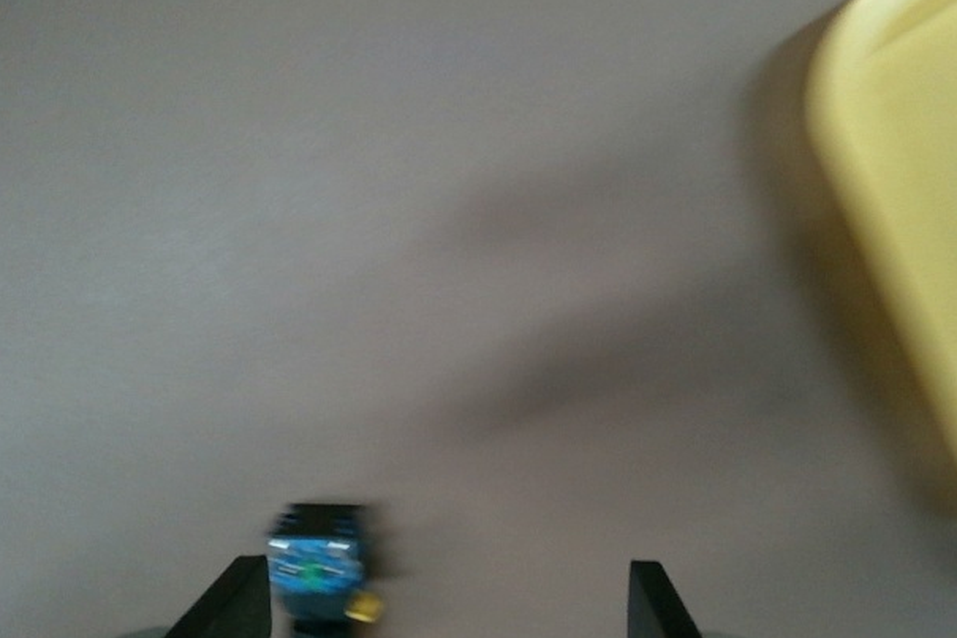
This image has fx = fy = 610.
Question: to point at the yellow-capped button at column 318, row 602 how must the gripper move in left right and up down
Measure in mm.
Answer: Adjust 62 mm to the left and 55 mm down.

Question: distance left right from fingers to the yellow tray at column 919, row 236 in mm?
Answer: From here, 179 mm to the right.

Question: how far forward must the claw go to be level with the yellow tray at column 919, row 236
Measure in mm.
Answer: Roughly 86 mm.

Question: Along the approach direction, how far must the gripper still advance to reach the yellow-capped button at column 318, row 602 in mm?
Answer: 85 mm forward.

Question: In the wrist-mounted camera's picture, how far above or below the tool's aim does the yellow tray at column 919, row 236 appear in mm?
Answer: The yellow tray at column 919, row 236 is 95 mm up.

